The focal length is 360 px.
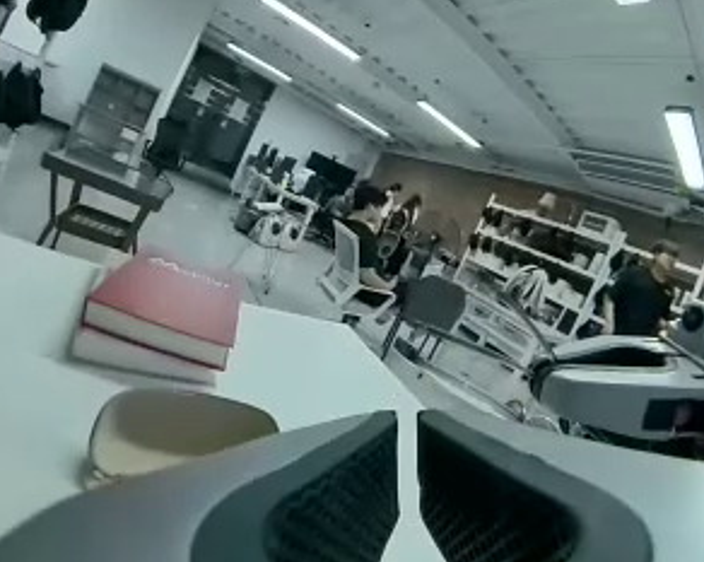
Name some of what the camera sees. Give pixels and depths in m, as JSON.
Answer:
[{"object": "case", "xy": [177, 432], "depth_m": 0.310}]

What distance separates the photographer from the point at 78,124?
12.258 feet

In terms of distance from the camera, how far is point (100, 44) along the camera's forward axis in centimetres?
352.8

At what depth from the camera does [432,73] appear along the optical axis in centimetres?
380.9

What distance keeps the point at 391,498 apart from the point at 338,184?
14.658ft

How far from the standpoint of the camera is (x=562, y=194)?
395.1 cm

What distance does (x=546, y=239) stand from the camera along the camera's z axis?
3896mm

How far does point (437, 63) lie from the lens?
3.51 m

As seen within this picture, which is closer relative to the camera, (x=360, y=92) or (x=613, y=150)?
(x=613, y=150)

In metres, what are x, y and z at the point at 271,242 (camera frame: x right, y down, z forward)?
(-0.972, -0.450, 4.323)

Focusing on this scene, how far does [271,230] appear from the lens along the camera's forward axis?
4.31 m

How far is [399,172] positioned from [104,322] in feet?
15.38

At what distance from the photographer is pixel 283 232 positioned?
434.5 centimetres

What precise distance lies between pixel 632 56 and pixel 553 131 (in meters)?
1.55

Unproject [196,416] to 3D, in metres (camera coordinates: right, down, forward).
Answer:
(-0.142, 0.124, 0.319)

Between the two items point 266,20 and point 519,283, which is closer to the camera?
point 519,283

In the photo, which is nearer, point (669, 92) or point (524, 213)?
point (669, 92)

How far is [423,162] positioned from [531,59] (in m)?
2.13
